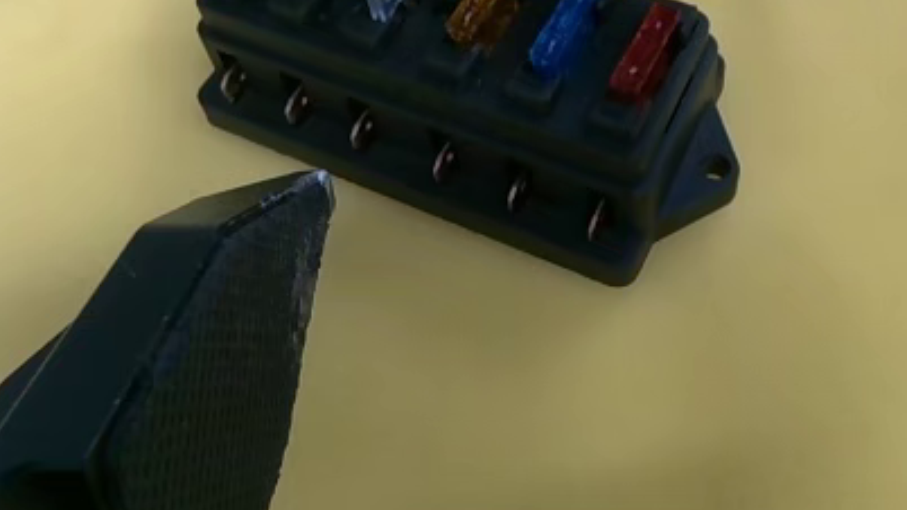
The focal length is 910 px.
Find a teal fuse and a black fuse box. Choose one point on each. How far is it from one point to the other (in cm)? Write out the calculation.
Teal fuse: pixel (567, 30), depth ≈ 15.2 cm
Black fuse box: pixel (578, 172), depth ≈ 14.9 cm
Difference across the image ≈ 2.4 cm
Depth difference = 15.2 − 14.9 = 0.3 cm
Distance = √(difference across the image² + depth difference²) = √(2.4² + 0.3²) = 2.4 cm
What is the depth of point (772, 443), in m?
0.141
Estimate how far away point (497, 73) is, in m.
0.154
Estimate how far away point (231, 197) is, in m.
0.089
